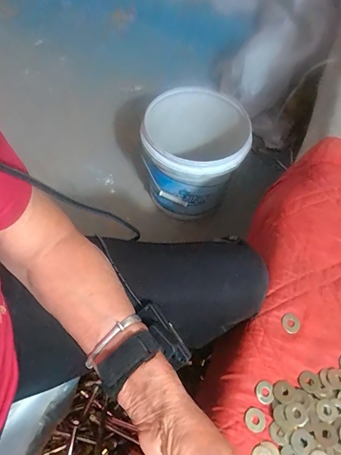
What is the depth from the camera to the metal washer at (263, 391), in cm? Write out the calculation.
Edges: (264, 380), (264, 405)
Real size across the view: about 2.6 cm
Size in pixels = 405 - 380 = 25 px
Focal length: about 330 px
Distance = focal length * real size / size in pixels = 330 * 2.6 / 25 = 34.3 cm
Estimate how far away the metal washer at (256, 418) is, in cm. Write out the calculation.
Edges: (255, 407), (255, 433)
Real size across the view: about 2.6 cm
Size in pixels = 433 - 407 = 26 px
Distance = focal length * real size / size in pixels = 330 * 2.6 / 26 = 33.0 cm
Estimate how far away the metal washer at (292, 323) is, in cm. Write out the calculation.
Edges: (291, 313), (291, 334)
Real size across the view: about 2.5 cm
Size in pixels = 334 - 313 = 21 px
Distance = focal length * real size / size in pixels = 330 * 2.5 / 21 = 39.3 cm
